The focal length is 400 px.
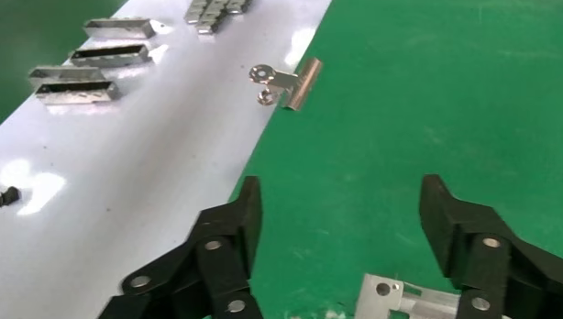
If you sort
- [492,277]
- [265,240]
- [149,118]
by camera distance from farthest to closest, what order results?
[149,118] → [265,240] → [492,277]

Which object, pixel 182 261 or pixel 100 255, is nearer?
pixel 182 261

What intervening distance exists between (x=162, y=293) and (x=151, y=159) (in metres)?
0.43

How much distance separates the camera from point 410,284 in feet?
0.78

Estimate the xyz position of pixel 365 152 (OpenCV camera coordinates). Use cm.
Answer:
(6.8, -0.5, 31.7)

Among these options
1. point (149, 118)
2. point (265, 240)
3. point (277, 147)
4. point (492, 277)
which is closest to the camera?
point (492, 277)

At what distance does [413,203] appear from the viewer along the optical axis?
27.9cm

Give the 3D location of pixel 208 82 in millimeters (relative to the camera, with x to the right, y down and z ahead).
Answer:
(-105, -111, 598)

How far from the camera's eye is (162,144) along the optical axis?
0.53 metres

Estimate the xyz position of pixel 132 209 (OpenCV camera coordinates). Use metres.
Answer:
(-0.170, 0.058, 0.470)

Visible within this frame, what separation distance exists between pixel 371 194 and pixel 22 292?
375 mm

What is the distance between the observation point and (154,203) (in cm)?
46.8

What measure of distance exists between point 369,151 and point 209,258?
0.752 feet

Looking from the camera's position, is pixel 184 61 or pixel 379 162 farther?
pixel 184 61

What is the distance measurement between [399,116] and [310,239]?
139mm

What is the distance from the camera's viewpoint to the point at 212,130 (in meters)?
0.53

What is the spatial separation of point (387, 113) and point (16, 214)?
17.69 inches

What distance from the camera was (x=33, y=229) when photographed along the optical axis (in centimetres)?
47.8

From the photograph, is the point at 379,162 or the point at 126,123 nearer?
the point at 379,162

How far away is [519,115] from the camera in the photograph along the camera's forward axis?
1.040 feet

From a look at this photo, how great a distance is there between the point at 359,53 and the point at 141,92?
0.35 meters

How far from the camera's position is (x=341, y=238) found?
270 millimetres

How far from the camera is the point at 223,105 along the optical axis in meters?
0.56
